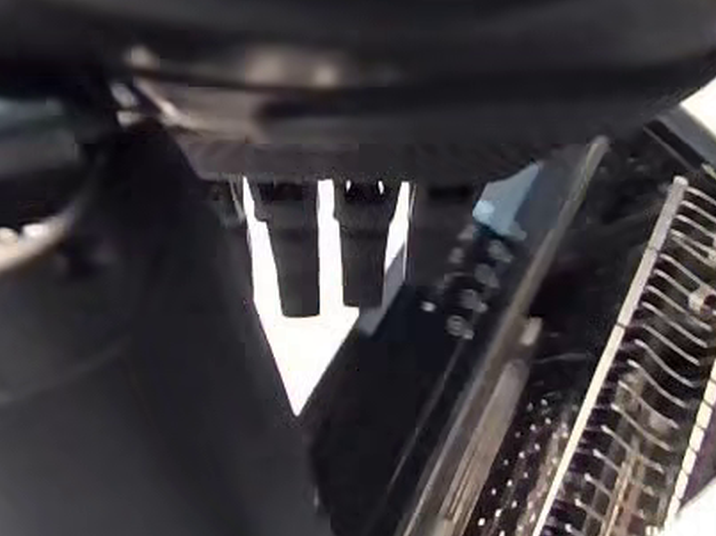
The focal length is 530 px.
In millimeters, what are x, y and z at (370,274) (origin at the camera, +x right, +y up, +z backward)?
(4, -2, -161)

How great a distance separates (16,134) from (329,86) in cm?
2.9

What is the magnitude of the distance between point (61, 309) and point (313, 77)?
1.25 inches

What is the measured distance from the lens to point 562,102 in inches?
2.27

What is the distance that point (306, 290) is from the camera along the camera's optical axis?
157mm

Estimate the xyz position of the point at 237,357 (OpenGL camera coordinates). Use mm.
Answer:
(-14, -10, -62)

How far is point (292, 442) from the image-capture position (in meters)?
0.074

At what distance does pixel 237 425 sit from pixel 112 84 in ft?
0.129

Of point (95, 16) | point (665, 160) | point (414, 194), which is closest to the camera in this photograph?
point (95, 16)

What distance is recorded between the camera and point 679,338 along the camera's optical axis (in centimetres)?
45.0

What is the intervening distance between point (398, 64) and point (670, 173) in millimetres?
508

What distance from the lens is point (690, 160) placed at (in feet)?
1.567

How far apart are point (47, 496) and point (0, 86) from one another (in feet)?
0.131

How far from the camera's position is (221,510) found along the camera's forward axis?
6.3 cm

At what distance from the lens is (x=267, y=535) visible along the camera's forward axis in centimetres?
7.0

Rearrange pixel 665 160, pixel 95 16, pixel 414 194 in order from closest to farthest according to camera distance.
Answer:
pixel 95 16 → pixel 414 194 → pixel 665 160

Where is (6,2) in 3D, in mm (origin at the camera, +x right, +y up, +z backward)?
(-30, 22, -44)

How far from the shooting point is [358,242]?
0.478 ft

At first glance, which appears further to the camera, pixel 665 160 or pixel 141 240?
pixel 665 160

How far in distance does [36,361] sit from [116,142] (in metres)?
0.021

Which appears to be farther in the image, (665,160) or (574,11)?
(665,160)

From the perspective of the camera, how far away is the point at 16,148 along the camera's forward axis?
0.048m
